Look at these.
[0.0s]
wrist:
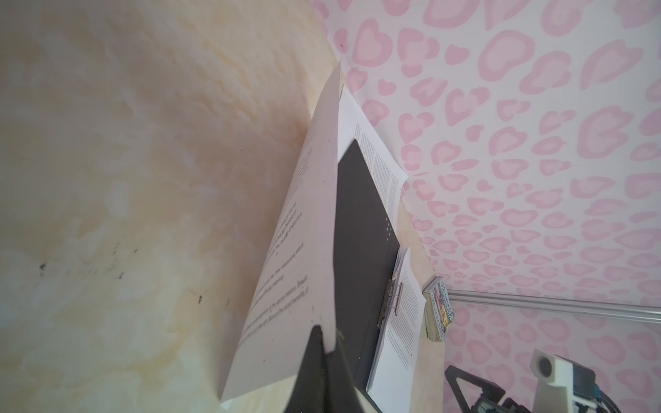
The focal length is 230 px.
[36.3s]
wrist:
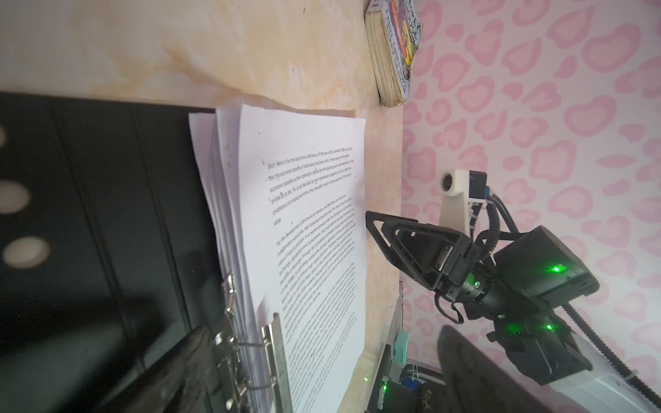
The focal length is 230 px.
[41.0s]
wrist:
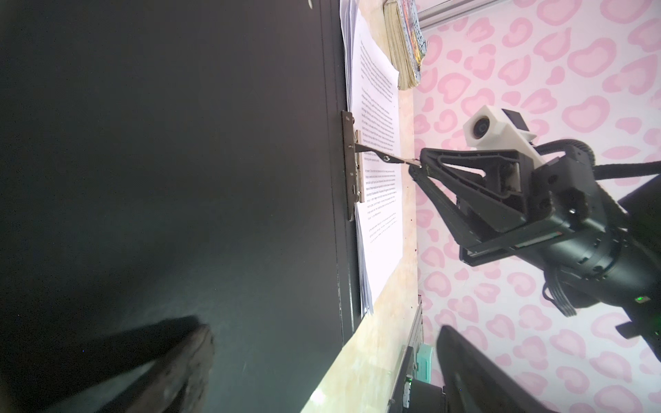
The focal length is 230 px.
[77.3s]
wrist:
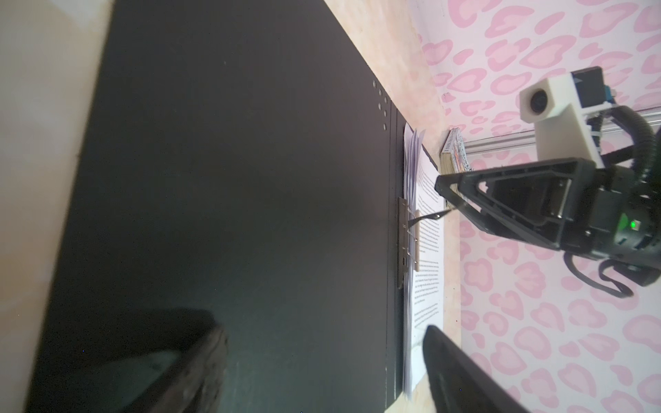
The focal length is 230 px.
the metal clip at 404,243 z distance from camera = 275 millimeters.
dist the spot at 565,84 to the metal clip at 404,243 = 191 millimeters.
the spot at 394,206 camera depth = 268 millimeters.
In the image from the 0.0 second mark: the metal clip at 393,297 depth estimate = 471 millimeters.
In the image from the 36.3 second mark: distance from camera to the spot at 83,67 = 72 millimeters.
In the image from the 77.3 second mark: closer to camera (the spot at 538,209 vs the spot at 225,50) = The spot at 225,50.
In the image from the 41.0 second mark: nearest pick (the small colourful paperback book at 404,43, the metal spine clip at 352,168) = The metal spine clip.
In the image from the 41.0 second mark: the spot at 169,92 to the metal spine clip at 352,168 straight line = 161 millimeters.
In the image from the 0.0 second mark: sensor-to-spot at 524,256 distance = 676 millimeters.
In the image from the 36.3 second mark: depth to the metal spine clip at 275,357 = 135 millimeters.
